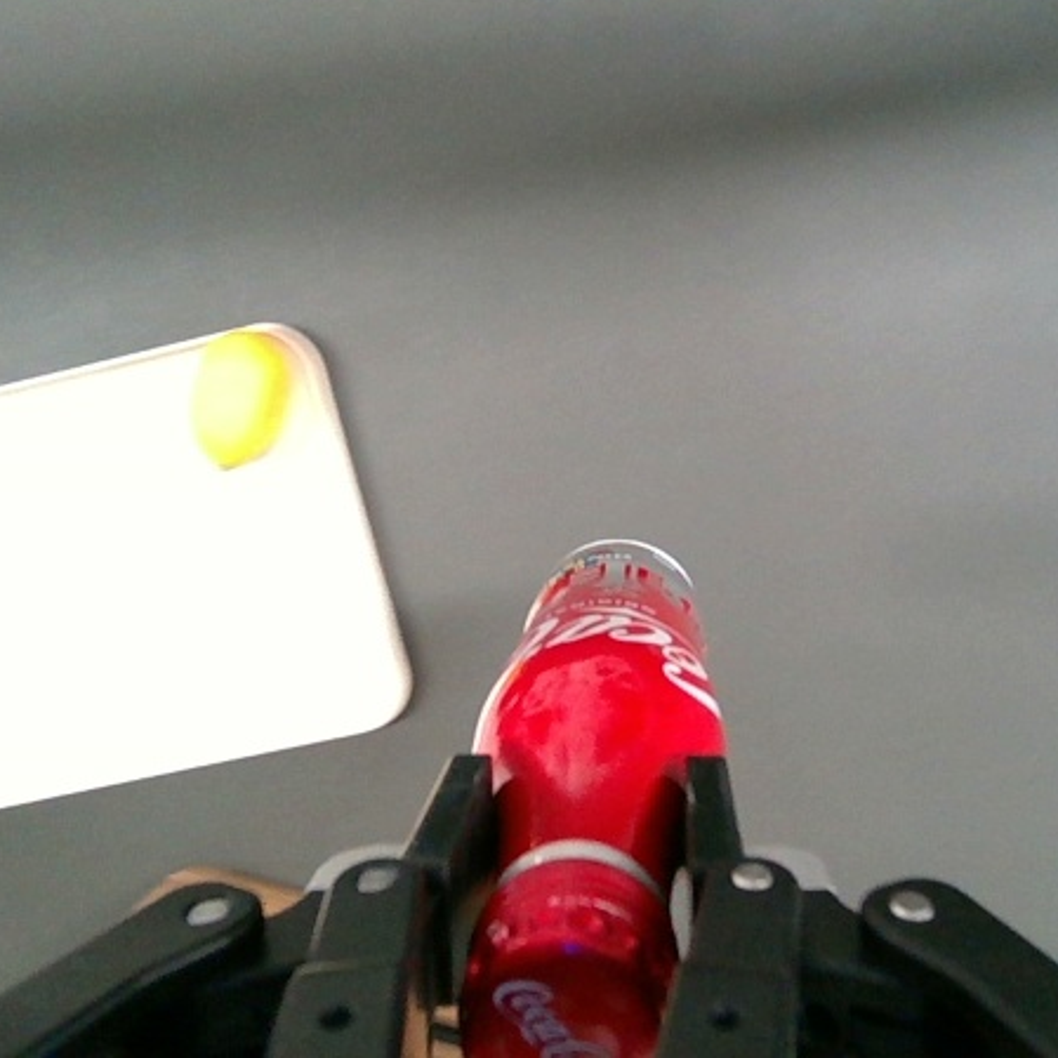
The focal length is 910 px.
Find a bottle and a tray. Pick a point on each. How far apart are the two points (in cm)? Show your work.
Bottle: at (602, 717), depth: about 15.3 cm
Tray: at (81, 635), depth: about 57.3 cm
Difference in the image plane: about 34.9 cm
Depth difference = 57.3 - 15.3 = 42.0 cm
Straight-line distance = sqrt(difference in the image plane^2 + depth difference^2) = sqrt(34.9^2 + 42.0^2) = 54.6 cm
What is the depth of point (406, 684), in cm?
57.9
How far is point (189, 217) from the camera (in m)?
0.54
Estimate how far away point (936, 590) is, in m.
0.57
